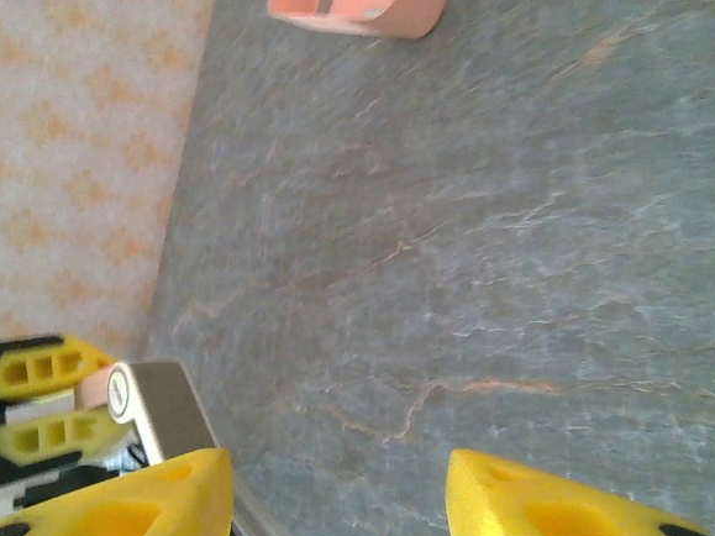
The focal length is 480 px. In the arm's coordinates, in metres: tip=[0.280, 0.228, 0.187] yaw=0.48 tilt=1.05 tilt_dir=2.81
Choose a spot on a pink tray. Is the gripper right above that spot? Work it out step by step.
Pink tray: at (393, 17)
Where the gripper would land: (658, 433)
Gap right in the image: about -0.101 m
Gap up in the image: about 0.251 m
Image right, in the arm's axes = (cos(yaw), sin(yaw)) = (cos(0.48), sin(0.48)) = (0.887, 0.462)
Image up, in the arm's axes = (-sin(yaw), cos(yaw)) = (-0.462, 0.887)
Move = gap right * image right + gap up * image up = -0.101 * (0.887, 0.462) + 0.251 * (-0.462, 0.887) = (-0.206, 0.176) m
Goal = tip + move = (0.280, 0.228) + (-0.206, 0.176) = (0.074, 0.404) m
Distance to move = sqrt((-0.206)^2 + 0.176^2) = 0.271 m
Lined up (within 0.02 m)? 0.271 >= 0.02, so no
